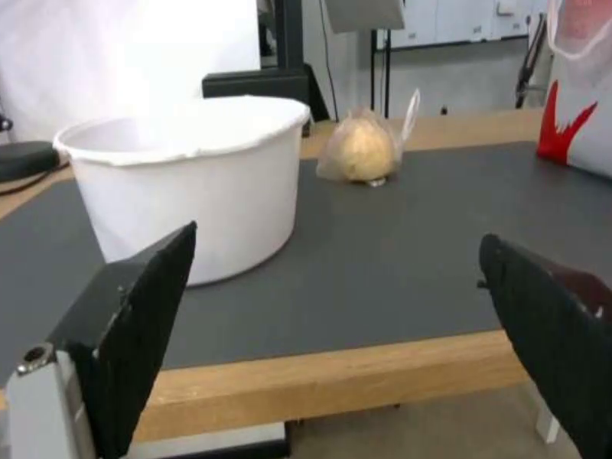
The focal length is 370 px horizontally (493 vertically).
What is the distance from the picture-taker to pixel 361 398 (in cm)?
24.5

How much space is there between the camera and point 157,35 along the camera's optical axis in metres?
0.778

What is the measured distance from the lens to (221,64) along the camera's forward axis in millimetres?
808

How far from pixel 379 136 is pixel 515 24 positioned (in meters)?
3.048

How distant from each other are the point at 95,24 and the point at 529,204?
2.666 feet

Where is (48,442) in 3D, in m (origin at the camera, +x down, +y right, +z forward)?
(0.027, -0.044, 0.062)

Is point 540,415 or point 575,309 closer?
point 575,309

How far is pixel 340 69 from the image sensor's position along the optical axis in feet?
9.769

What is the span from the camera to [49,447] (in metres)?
0.062

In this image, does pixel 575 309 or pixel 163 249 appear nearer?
pixel 575 309

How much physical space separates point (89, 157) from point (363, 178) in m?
0.319

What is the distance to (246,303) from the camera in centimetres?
29.4

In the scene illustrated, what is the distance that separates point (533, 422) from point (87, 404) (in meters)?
1.423

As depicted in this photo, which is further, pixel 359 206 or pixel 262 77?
pixel 262 77

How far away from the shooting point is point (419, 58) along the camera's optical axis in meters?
3.028

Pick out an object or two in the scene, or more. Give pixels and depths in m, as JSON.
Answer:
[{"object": "dark grey mat", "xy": [369, 253], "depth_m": 0.349}, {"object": "white round bowl", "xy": [193, 176], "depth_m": 0.274}]

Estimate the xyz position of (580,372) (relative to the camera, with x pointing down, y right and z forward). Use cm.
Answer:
(2.5, 6.2, 8.3)

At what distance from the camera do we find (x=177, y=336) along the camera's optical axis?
266 mm
